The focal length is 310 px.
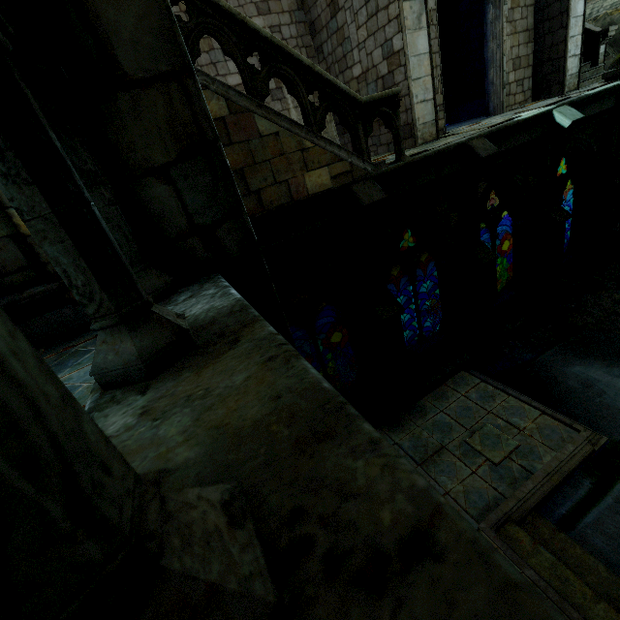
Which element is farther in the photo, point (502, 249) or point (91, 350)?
point (502, 249)

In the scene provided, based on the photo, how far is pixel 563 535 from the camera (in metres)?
5.54

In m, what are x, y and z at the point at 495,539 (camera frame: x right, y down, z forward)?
(3.33, 4.11, 5.57)

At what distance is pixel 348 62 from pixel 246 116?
21.9ft

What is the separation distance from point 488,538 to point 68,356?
7.50 m

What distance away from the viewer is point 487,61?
1051 centimetres

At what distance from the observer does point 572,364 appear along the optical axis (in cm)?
881

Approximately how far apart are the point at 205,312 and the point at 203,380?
0.61 m

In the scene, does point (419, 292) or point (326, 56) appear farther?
point (419, 292)

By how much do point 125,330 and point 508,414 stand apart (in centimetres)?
897

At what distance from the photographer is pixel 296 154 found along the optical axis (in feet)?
17.8

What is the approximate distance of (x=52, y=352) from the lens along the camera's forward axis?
4293 mm

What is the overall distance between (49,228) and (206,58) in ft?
36.9

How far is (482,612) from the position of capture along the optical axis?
382 millimetres

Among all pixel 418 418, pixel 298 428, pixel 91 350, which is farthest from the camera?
pixel 418 418

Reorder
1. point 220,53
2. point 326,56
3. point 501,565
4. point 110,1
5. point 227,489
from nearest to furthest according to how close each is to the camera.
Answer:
point 501,565 → point 227,489 → point 110,1 → point 220,53 → point 326,56

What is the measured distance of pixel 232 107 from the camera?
189 inches

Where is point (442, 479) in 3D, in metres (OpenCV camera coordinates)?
(2.90, 3.70, 6.79)

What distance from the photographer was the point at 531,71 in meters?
11.0

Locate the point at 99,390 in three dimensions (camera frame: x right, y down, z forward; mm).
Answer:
(-789, 303, 1160)

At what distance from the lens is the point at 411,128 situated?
847 centimetres

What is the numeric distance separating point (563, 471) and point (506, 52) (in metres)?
12.5

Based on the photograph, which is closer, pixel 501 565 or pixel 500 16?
pixel 501 565
